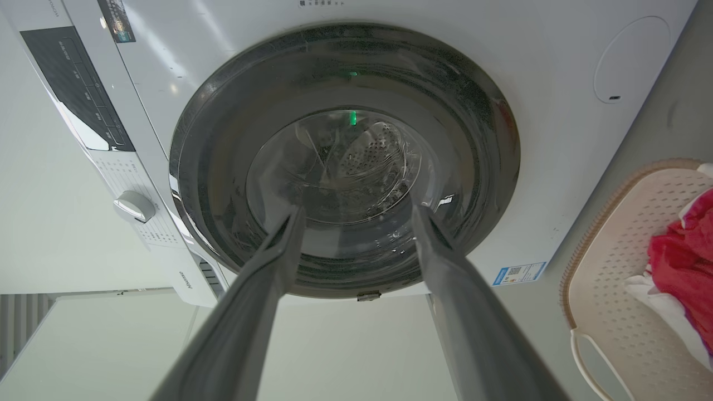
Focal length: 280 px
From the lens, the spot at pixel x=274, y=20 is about two hundred eighty-seven millimetres away.
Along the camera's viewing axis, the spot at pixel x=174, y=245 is four hundred ninety millimetres out.
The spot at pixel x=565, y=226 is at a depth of five hundred sixty-one millimetres.
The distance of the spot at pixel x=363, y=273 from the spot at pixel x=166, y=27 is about four hundred eighty-eight millimetres.
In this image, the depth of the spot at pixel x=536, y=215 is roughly five hundred twenty-seven millimetres.
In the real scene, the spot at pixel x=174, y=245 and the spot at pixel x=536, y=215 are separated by six hundred eighty-two millimetres, point to point.
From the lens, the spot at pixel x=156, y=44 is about three hundred four millimetres away.
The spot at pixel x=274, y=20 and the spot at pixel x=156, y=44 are one hundred forty-three millimetres apart.
